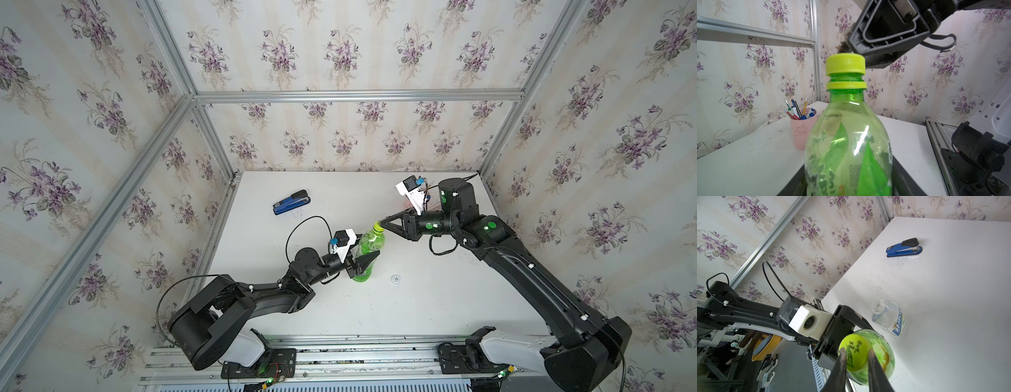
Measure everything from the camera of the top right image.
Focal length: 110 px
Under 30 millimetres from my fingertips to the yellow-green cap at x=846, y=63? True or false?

false

